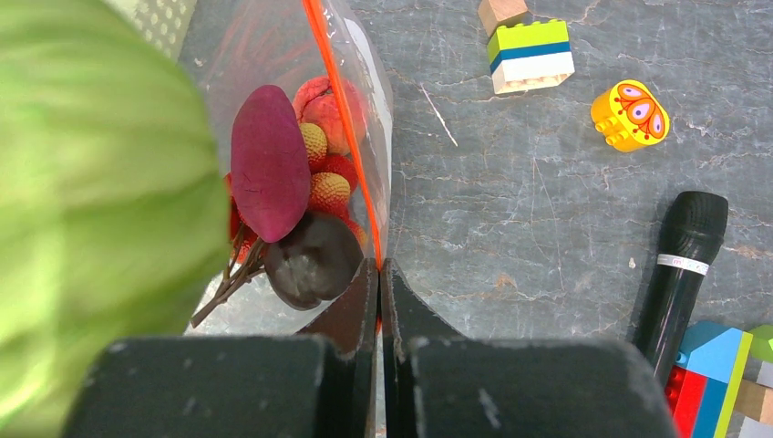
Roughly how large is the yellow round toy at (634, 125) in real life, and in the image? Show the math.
Physical span ≈ 6.1 cm
Edge pixels: (609, 89), (648, 145)
Span in pixels = √((648 − 609)² + (145 − 89)²) = 68 px
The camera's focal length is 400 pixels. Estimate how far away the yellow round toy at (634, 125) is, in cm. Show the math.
Depth = focal length × physical span / span in pixels = 400 × 6.1 / 68 = 35.9 cm
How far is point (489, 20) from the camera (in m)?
0.362
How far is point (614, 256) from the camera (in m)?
0.371
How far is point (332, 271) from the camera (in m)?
0.245
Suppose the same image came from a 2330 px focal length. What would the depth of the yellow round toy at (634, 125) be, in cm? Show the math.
Depth = focal length × physical span / span in pixels = 2330 × 6.1 / 68 = 209.0 cm
